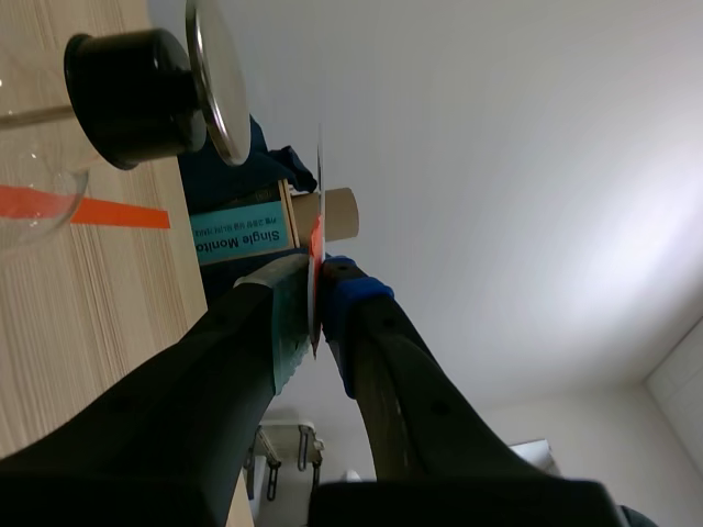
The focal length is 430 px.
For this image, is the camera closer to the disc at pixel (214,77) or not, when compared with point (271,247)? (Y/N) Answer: Y.
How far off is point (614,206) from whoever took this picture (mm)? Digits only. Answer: 1307
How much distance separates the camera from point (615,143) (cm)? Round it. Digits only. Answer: 113
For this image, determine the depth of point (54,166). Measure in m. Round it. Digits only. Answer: 0.13
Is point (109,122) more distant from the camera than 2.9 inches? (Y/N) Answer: Y.
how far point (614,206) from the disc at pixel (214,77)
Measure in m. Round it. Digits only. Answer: 1.45
